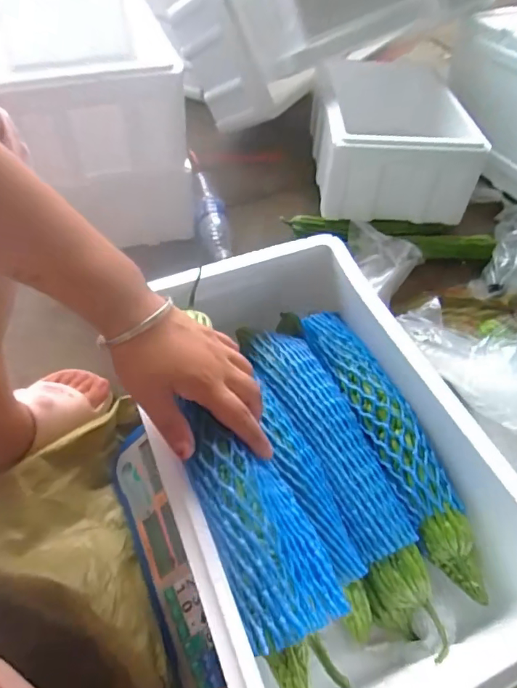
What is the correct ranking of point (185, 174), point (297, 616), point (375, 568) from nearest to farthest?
point (297, 616) → point (375, 568) → point (185, 174)

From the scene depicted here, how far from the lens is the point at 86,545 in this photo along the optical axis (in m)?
0.555

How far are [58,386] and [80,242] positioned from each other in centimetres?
37.6

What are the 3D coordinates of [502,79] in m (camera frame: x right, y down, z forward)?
(0.449, -0.489, 0.874)

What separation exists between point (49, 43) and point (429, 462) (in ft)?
3.166

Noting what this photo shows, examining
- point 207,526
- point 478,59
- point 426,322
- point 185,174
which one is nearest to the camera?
point 207,526

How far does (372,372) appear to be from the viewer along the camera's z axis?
0.459 m

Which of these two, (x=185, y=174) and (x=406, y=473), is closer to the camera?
(x=406, y=473)

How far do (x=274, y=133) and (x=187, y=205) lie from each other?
289mm

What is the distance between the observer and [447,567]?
0.422 meters

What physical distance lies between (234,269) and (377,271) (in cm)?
38.7

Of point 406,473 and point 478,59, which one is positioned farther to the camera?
point 478,59

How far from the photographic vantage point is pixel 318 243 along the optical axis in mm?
513

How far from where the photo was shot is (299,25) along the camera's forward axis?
2.947ft

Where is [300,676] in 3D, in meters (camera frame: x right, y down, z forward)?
(0.026, 0.203, 0.295)

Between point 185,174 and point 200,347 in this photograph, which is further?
point 185,174

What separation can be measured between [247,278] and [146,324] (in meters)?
0.186

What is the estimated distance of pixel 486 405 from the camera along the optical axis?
55.4 cm

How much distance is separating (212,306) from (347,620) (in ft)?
1.032

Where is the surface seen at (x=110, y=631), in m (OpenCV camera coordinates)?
(-0.148, 0.285, 0.475)

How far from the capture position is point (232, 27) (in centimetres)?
93.4

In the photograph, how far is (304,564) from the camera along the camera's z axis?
33.1 cm

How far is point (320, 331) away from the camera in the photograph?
0.486m
